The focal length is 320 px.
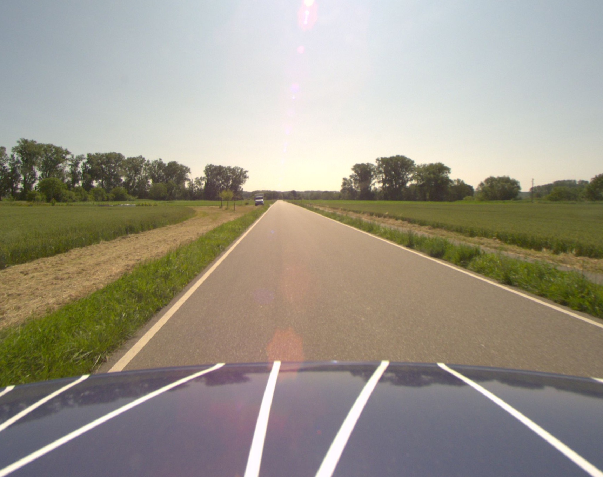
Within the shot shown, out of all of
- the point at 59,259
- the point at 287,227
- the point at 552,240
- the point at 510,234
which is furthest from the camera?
the point at 287,227

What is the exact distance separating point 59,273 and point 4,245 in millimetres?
3945

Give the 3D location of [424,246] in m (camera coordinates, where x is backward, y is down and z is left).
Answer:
(-9.87, 0.21, -3.58)

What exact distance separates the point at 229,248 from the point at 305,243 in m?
2.76

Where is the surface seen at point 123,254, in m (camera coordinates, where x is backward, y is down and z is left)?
(-11.40, 0.57, 6.60)

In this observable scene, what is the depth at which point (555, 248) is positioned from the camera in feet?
39.4

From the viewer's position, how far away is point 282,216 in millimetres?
28016

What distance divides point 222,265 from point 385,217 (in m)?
24.0

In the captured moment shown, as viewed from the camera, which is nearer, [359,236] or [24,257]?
[24,257]

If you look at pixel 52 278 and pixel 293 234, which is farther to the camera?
pixel 293 234

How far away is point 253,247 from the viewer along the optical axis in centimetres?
1094

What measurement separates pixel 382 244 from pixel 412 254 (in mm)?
1857

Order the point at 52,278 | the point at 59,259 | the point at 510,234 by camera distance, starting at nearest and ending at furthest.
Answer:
the point at 52,278 < the point at 59,259 < the point at 510,234

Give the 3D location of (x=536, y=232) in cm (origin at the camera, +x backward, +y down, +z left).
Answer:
(-1531, -35, -1047)

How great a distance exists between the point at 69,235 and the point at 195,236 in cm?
540

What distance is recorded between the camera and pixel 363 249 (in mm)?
10784

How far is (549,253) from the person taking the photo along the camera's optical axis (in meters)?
12.2

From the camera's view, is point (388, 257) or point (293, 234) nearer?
point (388, 257)

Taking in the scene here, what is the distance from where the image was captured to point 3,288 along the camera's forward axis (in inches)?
293

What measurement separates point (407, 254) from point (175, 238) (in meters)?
11.2

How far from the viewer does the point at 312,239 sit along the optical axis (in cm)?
1309

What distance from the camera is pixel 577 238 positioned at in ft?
43.5

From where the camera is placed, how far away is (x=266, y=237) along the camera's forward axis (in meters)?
13.7
